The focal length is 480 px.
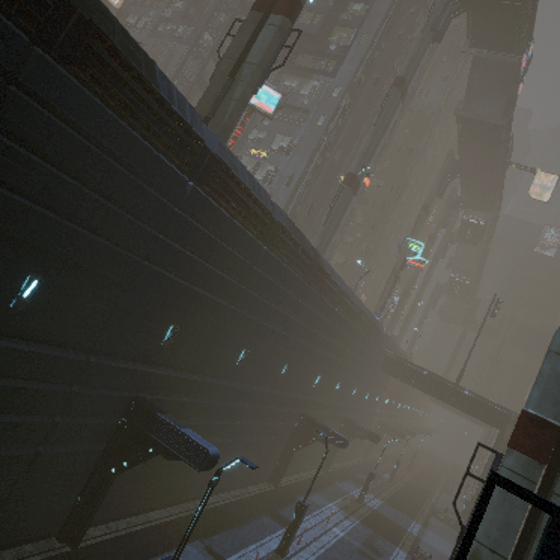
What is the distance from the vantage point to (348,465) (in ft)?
166

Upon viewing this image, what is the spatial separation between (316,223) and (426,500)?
3262cm

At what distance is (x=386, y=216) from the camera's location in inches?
2514

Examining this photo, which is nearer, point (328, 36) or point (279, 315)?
point (279, 315)

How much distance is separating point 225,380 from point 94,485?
7589 millimetres

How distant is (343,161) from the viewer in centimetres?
4679

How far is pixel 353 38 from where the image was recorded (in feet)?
140

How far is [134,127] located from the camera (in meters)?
13.0

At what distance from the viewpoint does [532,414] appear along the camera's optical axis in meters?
13.0

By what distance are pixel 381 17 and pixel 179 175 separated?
121 feet

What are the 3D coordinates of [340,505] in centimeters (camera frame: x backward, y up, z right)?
(-3558, -1610, 447)

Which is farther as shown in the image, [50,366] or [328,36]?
[328,36]

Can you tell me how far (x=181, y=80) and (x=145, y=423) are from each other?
38.0 meters

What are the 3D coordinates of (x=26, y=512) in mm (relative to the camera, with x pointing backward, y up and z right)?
(-14910, -6817, -7470)

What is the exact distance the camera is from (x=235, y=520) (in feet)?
79.5

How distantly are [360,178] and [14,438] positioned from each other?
1195 inches

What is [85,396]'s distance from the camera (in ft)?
48.2

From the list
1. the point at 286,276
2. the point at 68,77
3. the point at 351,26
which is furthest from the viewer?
the point at 351,26

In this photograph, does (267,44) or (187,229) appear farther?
(267,44)

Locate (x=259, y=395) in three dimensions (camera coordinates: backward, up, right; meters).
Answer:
(-25.69, -5.95, -1.02)

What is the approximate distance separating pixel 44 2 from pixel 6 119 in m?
2.65

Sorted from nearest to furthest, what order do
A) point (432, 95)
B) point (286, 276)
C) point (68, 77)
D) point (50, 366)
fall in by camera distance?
point (68, 77) → point (50, 366) → point (286, 276) → point (432, 95)

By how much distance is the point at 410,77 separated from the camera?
38.4 metres
